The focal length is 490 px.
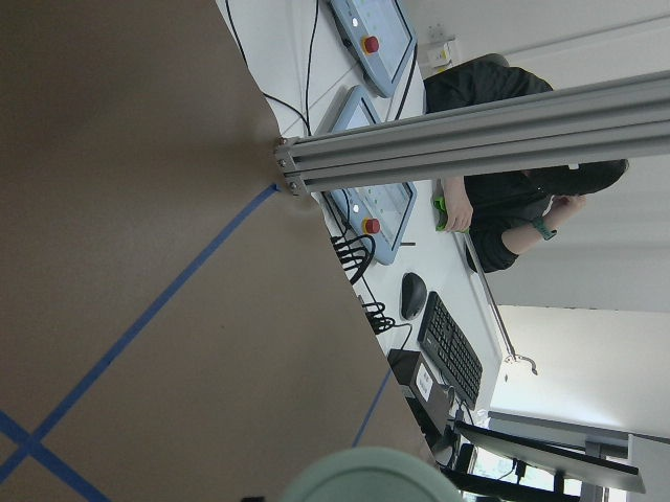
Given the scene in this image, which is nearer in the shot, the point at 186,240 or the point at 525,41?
the point at 186,240

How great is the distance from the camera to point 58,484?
36.9 centimetres

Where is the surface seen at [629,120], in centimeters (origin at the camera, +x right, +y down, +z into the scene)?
(23.1, -10.4, 38.0)

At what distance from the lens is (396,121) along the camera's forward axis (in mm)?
492

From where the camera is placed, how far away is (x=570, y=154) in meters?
0.42

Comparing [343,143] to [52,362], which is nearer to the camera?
[52,362]

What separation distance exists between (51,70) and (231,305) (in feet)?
0.88

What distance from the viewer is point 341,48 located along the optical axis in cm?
89.6

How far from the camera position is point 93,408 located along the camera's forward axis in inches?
15.48

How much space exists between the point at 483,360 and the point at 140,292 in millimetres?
1316

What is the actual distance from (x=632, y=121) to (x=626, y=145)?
0.076 ft

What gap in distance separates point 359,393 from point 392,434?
0.14 m

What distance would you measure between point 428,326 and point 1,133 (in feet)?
3.18

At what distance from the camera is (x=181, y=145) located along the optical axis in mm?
469

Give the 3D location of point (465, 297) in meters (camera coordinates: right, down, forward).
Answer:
(0.376, 0.129, 1.403)

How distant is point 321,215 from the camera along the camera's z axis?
2.148 ft

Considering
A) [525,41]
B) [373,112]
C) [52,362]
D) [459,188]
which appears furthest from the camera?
[525,41]

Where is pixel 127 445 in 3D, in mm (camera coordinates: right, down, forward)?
(-179, 165, 417)

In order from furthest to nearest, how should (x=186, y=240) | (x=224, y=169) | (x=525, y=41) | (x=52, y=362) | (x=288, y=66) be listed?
1. (x=525, y=41)
2. (x=288, y=66)
3. (x=224, y=169)
4. (x=186, y=240)
5. (x=52, y=362)

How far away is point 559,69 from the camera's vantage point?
7.143ft

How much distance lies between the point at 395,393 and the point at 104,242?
57.1 centimetres

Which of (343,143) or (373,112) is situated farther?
(373,112)

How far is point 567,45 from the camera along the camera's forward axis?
2.10m
